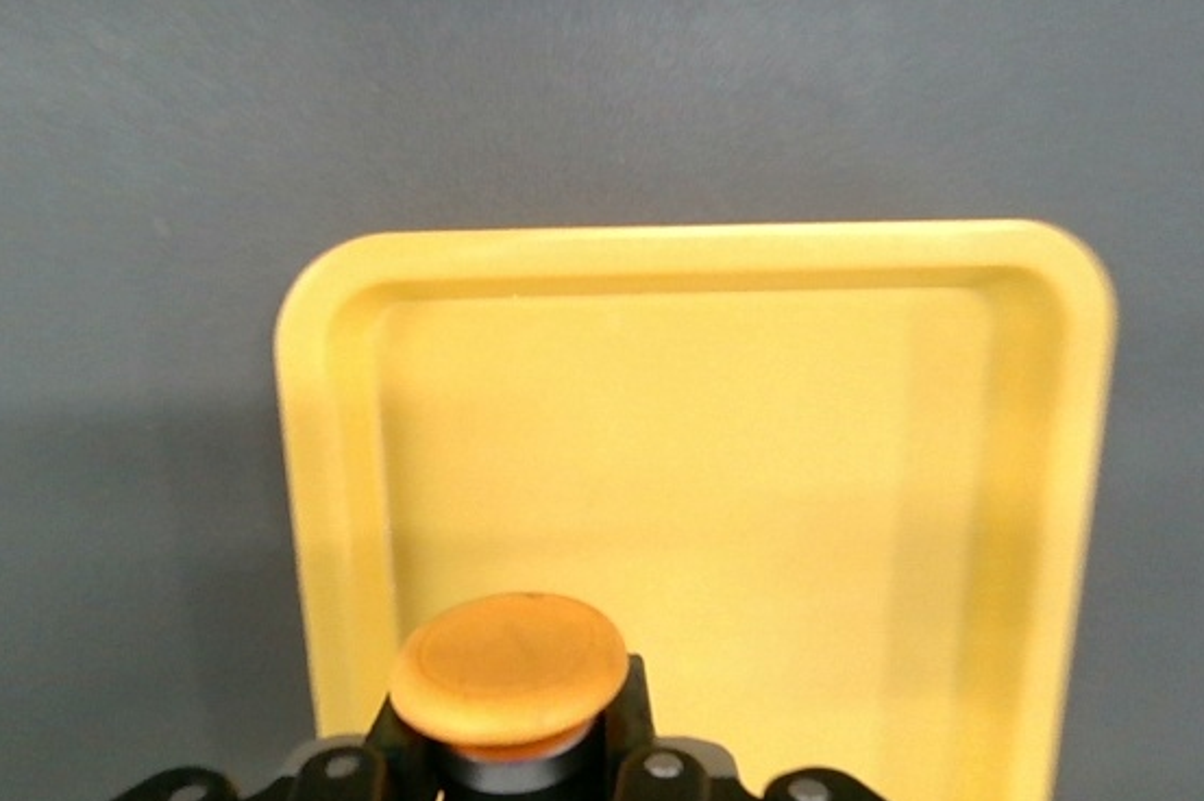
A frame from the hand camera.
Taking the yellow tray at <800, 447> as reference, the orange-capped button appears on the left side in the photo.
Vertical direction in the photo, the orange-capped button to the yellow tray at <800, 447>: up.
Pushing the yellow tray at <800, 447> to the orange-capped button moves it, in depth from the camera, closer
